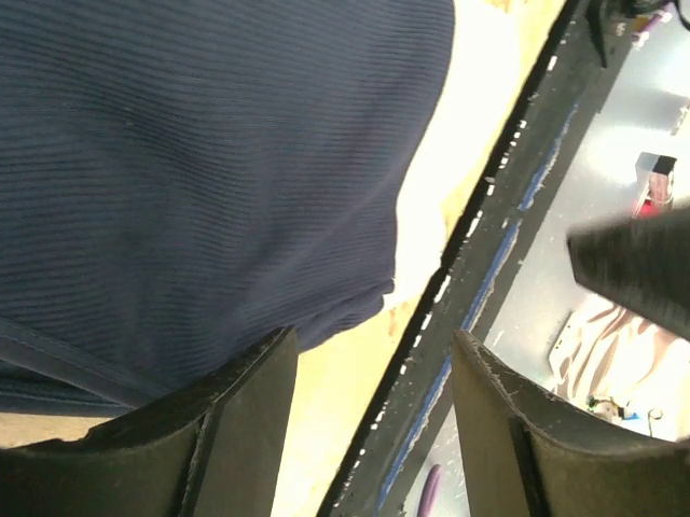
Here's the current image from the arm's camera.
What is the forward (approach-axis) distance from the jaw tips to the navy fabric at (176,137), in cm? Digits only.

1.9

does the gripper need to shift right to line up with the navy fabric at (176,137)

no

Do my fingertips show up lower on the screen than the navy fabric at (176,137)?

yes

